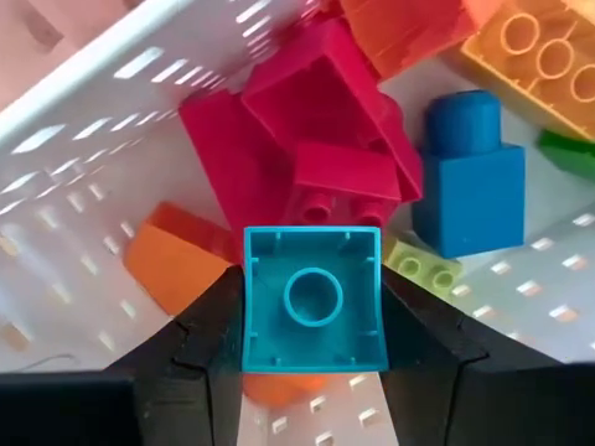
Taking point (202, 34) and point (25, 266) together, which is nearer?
point (202, 34)

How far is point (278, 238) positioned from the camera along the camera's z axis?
93 mm

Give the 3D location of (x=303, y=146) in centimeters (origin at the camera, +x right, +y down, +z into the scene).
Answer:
(0.2, -2.4, 12.6)

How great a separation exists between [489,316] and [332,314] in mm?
107

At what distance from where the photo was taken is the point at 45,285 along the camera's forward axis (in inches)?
4.36

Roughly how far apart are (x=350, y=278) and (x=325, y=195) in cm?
3.2

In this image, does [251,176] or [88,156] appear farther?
[251,176]

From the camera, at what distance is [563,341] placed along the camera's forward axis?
5.50 inches

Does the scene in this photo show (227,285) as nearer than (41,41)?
Yes

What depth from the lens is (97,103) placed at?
66 millimetres

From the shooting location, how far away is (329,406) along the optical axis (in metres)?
0.17

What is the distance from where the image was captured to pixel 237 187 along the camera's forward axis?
142 millimetres

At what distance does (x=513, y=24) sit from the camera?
0.471 ft

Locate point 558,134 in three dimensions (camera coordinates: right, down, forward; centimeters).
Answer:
(10.4, -3.5, 16.6)

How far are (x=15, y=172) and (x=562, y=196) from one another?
0.672ft

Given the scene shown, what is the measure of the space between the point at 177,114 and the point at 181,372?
5.13 inches

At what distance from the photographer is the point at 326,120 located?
0.12 meters
